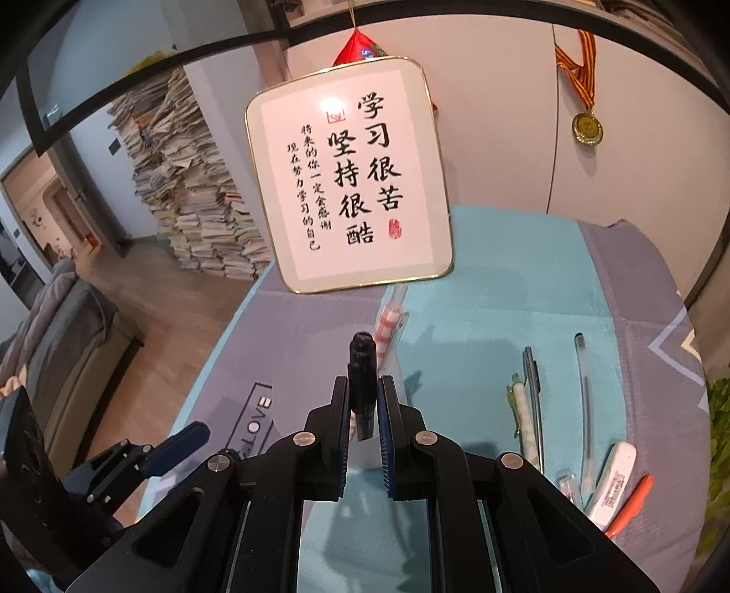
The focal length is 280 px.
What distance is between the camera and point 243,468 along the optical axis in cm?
6.8

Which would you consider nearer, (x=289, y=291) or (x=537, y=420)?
(x=537, y=420)

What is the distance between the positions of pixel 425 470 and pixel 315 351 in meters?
0.101

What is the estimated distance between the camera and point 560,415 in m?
0.176

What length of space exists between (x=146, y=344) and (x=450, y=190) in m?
1.538

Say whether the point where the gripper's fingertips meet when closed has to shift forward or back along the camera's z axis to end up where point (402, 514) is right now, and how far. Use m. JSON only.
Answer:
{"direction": "forward", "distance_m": 0.034}

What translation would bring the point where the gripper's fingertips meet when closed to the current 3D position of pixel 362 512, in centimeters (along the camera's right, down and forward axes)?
(-0.1, 11.2, 4.1)

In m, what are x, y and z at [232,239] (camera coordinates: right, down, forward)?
(-0.531, -0.296, 1.036)

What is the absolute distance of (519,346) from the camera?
0.737 ft

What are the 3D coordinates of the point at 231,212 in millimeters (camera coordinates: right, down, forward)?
(-493, -373, 926)

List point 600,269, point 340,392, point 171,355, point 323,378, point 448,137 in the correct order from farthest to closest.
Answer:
point 171,355, point 448,137, point 600,269, point 323,378, point 340,392

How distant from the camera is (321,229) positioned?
286mm

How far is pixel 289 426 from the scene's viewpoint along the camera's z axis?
0.133 meters

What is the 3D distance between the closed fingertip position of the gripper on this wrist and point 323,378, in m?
0.039

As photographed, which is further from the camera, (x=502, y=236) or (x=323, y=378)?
(x=502, y=236)

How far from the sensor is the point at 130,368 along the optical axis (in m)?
1.084

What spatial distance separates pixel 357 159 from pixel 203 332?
3.728ft

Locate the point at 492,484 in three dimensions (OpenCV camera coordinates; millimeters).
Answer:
(37, 48, 62)

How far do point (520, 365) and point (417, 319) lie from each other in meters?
0.108

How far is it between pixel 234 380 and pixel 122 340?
1313 mm

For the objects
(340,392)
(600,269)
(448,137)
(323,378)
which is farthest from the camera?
(448,137)

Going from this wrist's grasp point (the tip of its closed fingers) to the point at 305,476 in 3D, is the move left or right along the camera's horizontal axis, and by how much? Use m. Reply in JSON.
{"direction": "left", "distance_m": 0.017}

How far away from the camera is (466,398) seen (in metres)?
0.209

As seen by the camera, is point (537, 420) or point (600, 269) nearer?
point (537, 420)

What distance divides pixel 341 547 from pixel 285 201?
0.323 metres

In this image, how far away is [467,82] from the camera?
0.347m

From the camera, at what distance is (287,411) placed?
14.0 cm
